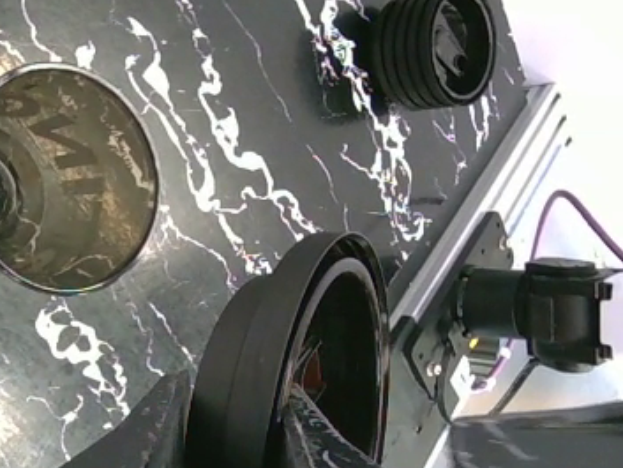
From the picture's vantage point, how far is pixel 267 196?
18.80 inches

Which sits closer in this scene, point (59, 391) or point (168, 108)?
point (59, 391)

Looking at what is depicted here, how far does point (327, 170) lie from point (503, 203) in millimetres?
285

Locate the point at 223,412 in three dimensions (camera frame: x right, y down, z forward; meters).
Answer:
(-0.015, 0.031, 0.115)

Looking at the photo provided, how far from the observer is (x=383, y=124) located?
582 millimetres

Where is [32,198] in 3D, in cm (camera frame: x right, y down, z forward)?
(-14.3, -1.8, 34.5)

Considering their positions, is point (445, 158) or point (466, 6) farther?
point (445, 158)

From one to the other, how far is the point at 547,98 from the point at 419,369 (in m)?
0.39

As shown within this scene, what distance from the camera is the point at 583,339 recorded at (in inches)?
21.92

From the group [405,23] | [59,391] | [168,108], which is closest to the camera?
[59,391]

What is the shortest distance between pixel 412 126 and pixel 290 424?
0.53 m

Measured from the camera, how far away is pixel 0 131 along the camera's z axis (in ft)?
1.10

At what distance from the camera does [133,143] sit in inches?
11.58

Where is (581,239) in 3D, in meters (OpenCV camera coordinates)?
(0.339, 0.009, 0.905)

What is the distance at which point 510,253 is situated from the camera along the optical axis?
0.73 meters

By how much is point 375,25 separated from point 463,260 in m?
0.23

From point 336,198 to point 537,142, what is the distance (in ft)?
1.18

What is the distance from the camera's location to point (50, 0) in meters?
0.36

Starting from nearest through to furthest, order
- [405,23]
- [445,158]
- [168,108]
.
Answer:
[168,108], [405,23], [445,158]

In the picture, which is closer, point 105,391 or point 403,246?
point 105,391

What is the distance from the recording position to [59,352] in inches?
13.94

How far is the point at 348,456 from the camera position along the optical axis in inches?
3.76

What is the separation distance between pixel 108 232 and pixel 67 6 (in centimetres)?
14.1
